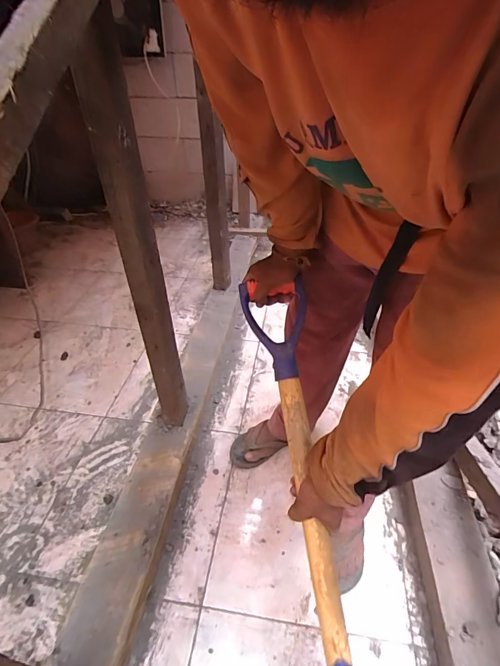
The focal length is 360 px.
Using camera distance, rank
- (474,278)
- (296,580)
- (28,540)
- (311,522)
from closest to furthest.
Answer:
1. (474,278)
2. (311,522)
3. (296,580)
4. (28,540)

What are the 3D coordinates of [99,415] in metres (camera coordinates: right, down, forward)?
(-0.459, 0.252, 1.102)

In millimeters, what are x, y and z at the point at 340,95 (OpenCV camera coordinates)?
(57, -150, 223)

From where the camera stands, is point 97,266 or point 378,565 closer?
point 378,565

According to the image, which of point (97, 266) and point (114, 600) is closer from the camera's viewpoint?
point (114, 600)

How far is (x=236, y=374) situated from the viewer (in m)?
1.217

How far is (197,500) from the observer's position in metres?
0.889

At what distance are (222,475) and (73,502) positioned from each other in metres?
0.371

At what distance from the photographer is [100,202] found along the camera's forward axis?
2.177 m

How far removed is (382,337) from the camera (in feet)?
1.789

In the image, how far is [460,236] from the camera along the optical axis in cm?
21.0

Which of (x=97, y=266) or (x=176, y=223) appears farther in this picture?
(x=176, y=223)

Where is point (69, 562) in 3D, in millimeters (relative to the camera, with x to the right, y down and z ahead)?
(-394, 503, 796)

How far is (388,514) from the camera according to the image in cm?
84.8

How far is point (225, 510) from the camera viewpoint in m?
0.869

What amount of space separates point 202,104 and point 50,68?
80.0cm

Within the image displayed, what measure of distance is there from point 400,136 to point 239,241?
165.1cm

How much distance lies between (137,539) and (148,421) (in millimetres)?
373

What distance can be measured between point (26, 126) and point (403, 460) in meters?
0.467

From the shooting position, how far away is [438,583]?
668 mm

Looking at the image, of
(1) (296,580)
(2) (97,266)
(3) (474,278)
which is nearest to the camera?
(3) (474,278)

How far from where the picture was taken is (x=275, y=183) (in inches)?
18.69

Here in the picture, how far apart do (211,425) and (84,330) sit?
682 mm
